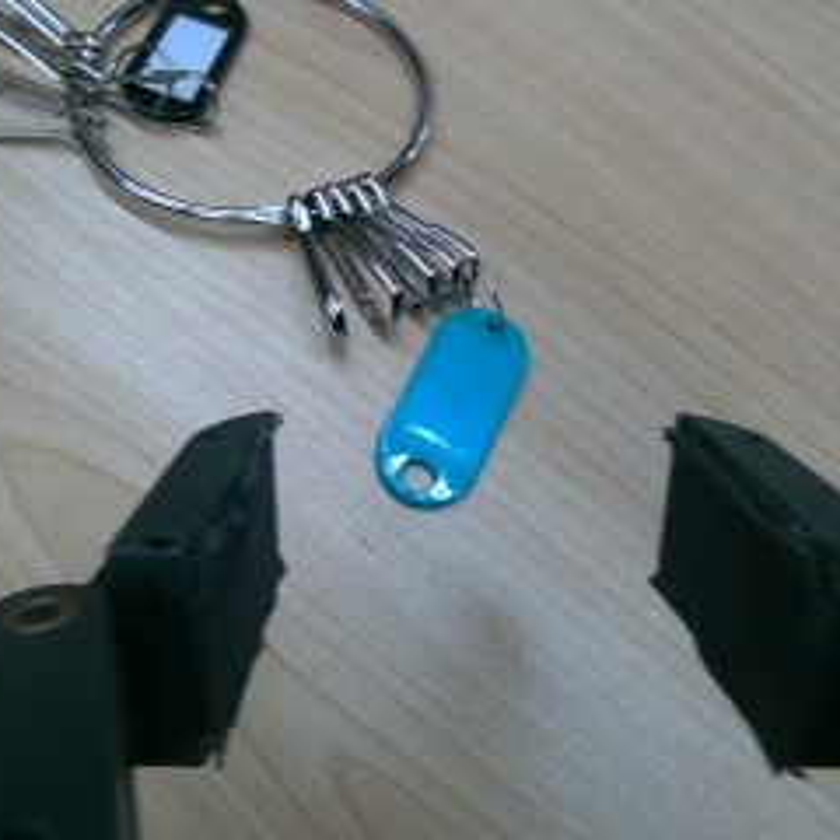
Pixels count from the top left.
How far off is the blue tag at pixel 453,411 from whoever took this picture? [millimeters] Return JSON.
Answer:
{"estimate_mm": 159}
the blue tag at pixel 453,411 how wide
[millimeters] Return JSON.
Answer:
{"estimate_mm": 21}
